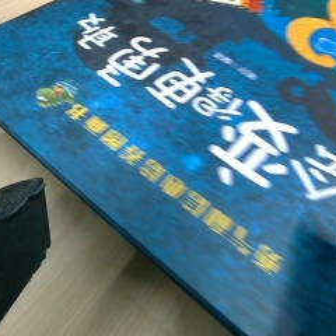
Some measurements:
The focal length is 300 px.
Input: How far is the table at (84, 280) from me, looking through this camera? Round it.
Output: approx. 0.13 metres
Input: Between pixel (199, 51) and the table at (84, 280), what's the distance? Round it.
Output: approx. 0.12 metres
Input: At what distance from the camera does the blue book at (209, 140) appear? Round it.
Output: approx. 0.11 metres
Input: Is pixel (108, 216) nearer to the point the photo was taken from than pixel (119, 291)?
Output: yes
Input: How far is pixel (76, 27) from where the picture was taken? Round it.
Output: approx. 0.16 metres
